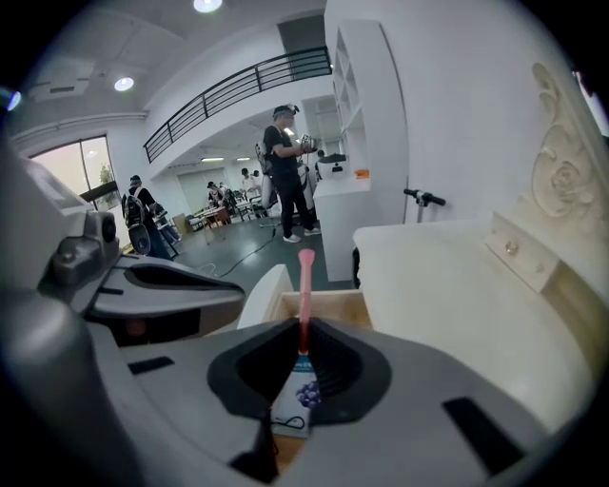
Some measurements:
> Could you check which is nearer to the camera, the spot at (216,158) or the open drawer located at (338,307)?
In the comparison between the spot at (216,158) and the open drawer located at (338,307), the closer to the camera is the open drawer located at (338,307).
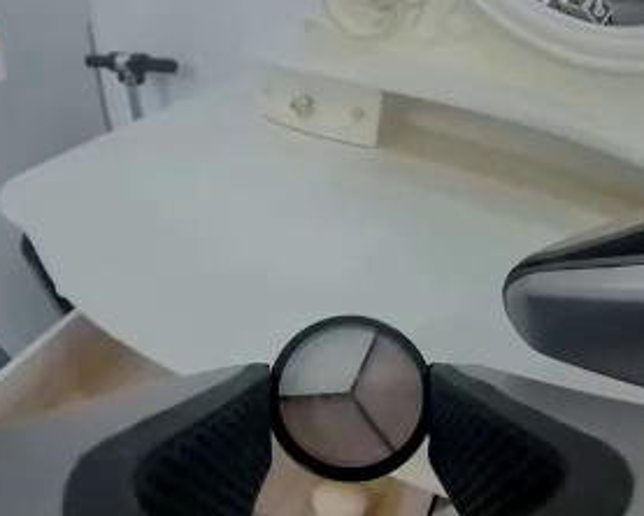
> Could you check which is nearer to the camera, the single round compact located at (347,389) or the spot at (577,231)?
In the comparison between the single round compact located at (347,389) and the spot at (577,231), the closer to the camera is the single round compact located at (347,389).
